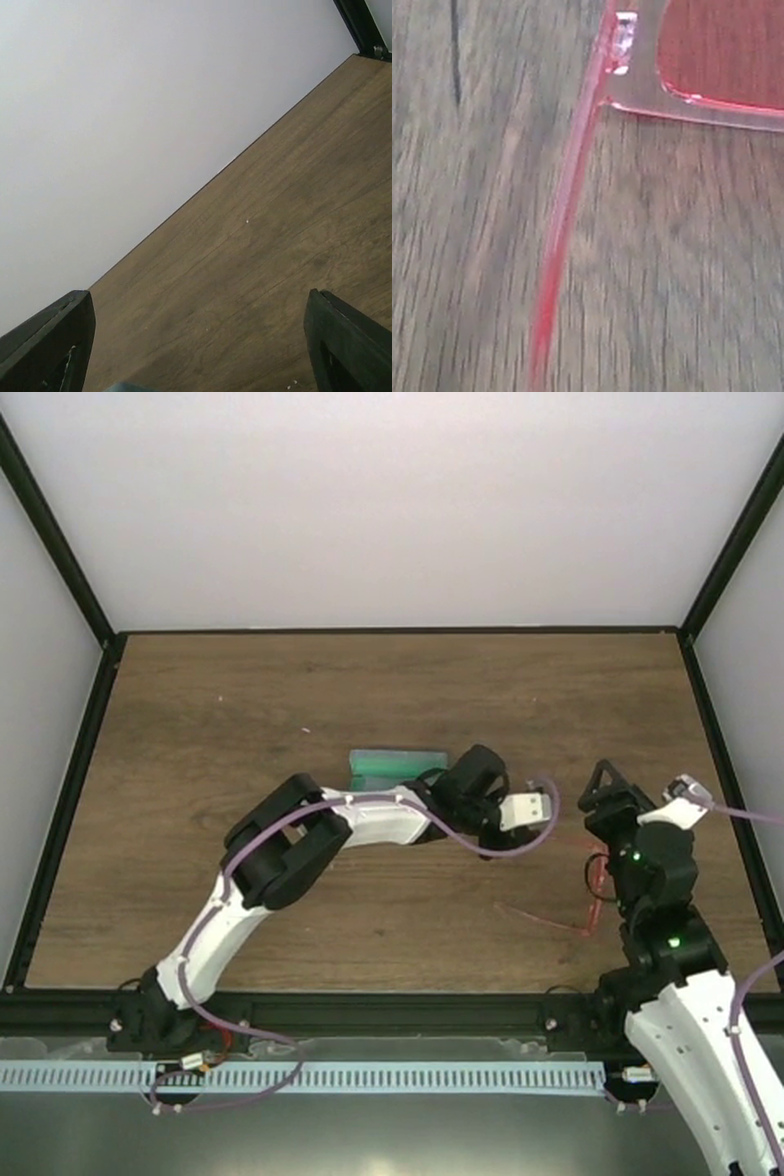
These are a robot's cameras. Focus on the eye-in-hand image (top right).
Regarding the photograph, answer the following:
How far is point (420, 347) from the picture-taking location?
0.410 ft

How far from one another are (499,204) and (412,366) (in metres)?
0.040

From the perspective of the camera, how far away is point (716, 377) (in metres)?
0.127

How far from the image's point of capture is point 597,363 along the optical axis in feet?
0.415

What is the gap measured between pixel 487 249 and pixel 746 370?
5.5 centimetres

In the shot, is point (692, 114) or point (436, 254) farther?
point (692, 114)

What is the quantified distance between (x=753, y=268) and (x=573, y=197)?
39 millimetres

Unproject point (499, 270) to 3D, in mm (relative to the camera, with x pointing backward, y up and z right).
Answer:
(-136, -15, -18)

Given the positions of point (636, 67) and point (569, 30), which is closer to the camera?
point (636, 67)

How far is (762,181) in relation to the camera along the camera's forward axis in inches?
6.06

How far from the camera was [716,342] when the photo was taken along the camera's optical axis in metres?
0.131

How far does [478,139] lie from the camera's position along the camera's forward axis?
15.5 centimetres

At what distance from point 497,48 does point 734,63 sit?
56 mm

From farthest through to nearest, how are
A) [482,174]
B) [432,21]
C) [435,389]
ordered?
[432,21]
[482,174]
[435,389]

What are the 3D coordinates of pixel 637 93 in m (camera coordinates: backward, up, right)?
(-0.160, 0.023, 0.011)

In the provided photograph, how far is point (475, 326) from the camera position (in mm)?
128

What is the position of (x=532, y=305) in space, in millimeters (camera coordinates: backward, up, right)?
(-132, -21, -11)

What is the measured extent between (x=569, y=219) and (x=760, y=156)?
4.6 cm

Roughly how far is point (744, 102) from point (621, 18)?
3.5 cm

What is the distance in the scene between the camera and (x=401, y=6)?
6.99 inches

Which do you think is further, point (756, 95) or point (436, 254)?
point (756, 95)

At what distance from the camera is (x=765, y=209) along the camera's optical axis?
15.0 centimetres

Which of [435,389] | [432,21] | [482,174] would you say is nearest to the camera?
[435,389]
